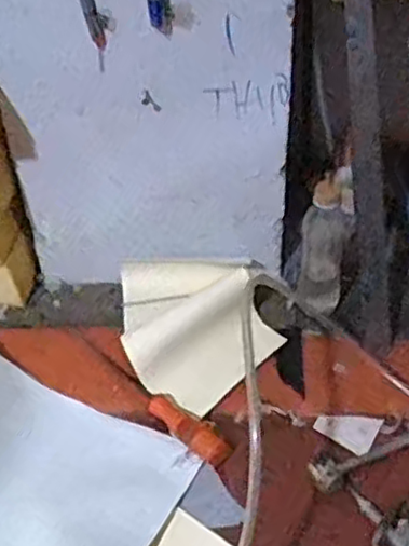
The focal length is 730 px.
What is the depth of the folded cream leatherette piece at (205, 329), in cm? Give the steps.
Edges: (120, 338), (285, 338)
Real span ≈ 20.5 cm
Span in the image = 285 - 120 = 165 px
Distance = focal length · real span / span in the image = 730 · 20.5 / 165 = 90.7 cm
